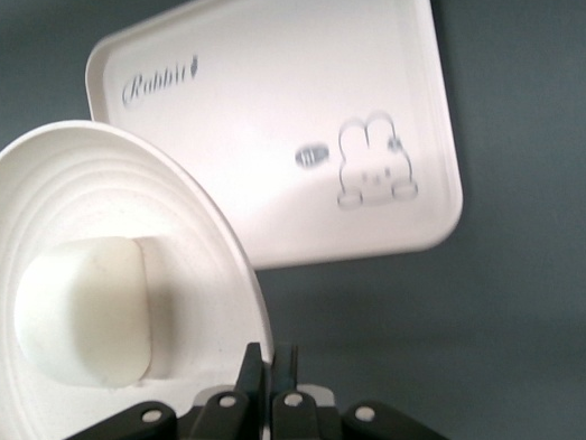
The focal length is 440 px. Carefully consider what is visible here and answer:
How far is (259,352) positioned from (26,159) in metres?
0.13

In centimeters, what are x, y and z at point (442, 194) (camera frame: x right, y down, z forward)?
(10.0, -1.7, 29.2)

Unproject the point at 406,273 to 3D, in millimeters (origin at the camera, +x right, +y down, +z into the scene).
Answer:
(81, 38, 309)

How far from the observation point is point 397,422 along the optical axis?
106mm

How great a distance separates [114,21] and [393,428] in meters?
0.40

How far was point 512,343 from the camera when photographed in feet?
0.95

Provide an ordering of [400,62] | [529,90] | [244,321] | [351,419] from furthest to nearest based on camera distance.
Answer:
[400,62], [529,90], [244,321], [351,419]

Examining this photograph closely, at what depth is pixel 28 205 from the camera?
7.85 inches

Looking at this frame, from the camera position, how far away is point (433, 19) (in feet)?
0.95

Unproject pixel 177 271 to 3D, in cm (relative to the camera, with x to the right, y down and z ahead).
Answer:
(-5.0, 2.2, 18.7)

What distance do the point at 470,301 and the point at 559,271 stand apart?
0.06m

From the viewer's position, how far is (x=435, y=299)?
0.30 metres

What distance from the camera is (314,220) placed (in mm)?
327

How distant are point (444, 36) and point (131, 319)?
259 mm

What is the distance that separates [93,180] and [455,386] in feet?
0.88

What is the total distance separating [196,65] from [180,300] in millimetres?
233

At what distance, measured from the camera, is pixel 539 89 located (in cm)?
27.1

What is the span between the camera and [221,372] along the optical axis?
0.18 meters

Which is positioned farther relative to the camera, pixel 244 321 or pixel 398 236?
pixel 398 236

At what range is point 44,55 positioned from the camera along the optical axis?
414mm

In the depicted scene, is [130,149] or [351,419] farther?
[130,149]

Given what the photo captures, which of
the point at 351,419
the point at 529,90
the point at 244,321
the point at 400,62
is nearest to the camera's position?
the point at 351,419

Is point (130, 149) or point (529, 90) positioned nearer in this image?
point (130, 149)
